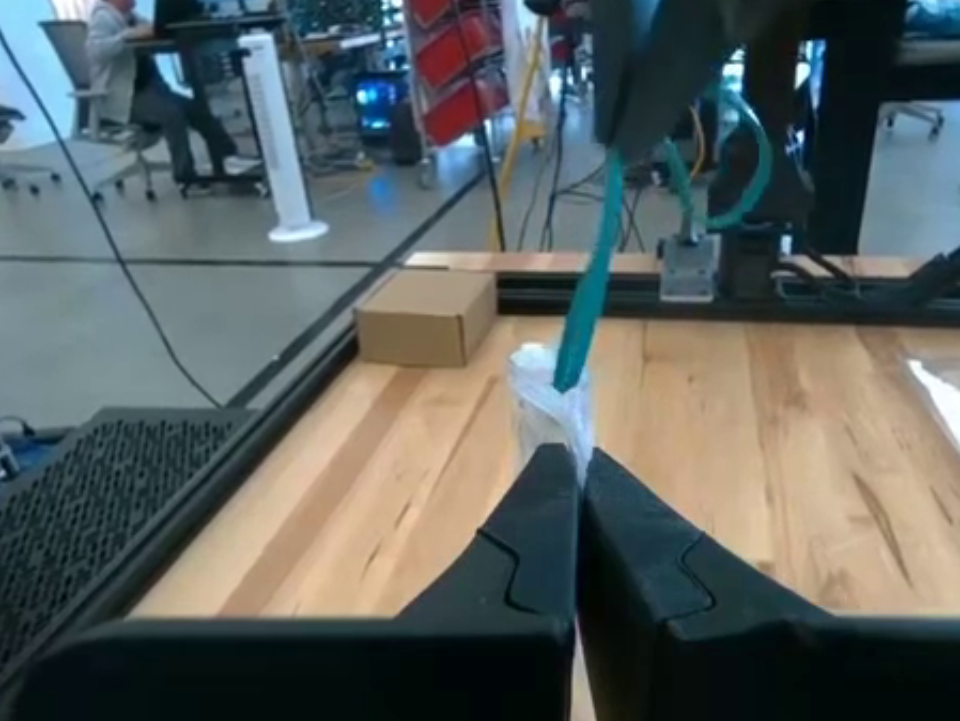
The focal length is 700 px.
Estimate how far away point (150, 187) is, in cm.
410.6
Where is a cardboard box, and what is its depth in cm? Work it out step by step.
Pixel: (424, 321)
Endpoints: (355, 315), (492, 321)
Span in pixels = √((492 − 355)² + (321 − 315)²) = 137 px
Physical span ≈ 12.8 cm
Distance = focal length × physical span ÷ span in pixels = 700 × 12.8 ÷ 137 = 65.4 cm
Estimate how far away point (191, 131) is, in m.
3.973
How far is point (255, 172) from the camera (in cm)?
398.2
